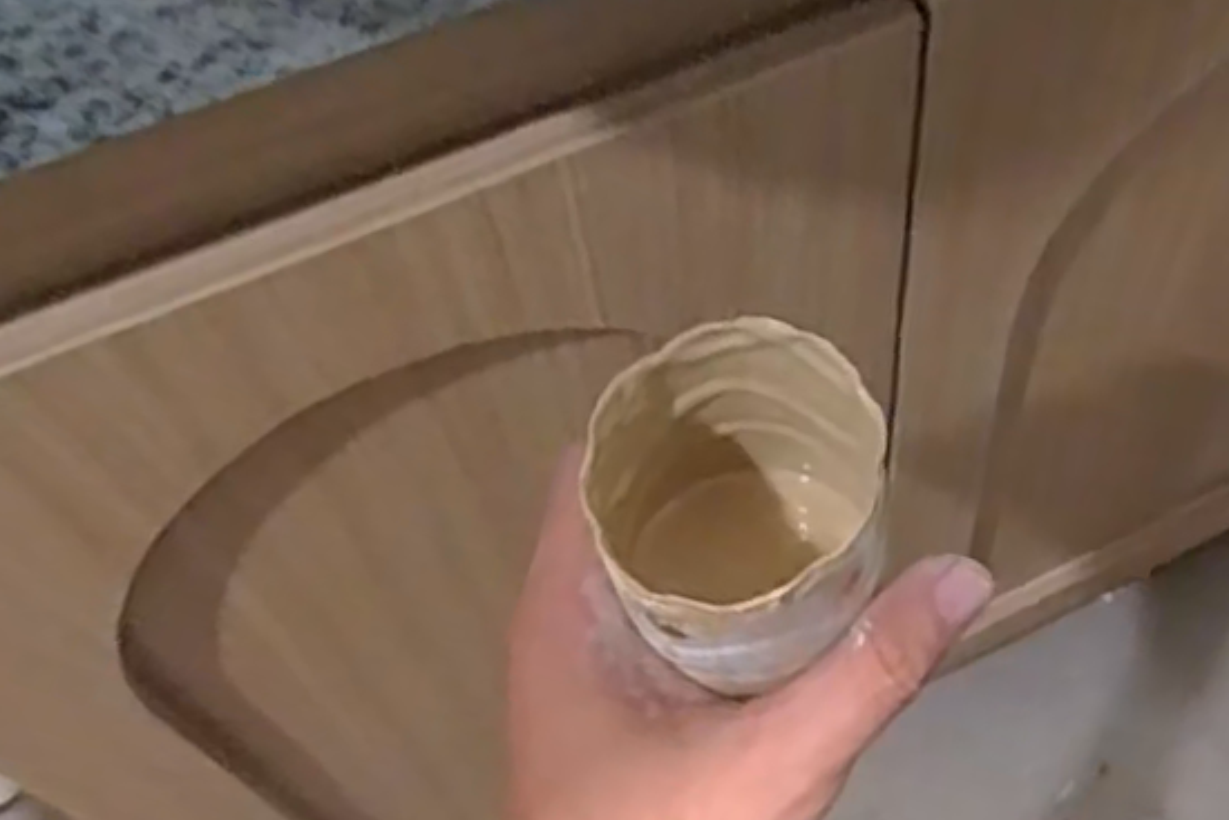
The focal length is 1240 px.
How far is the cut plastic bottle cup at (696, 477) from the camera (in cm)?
27.8
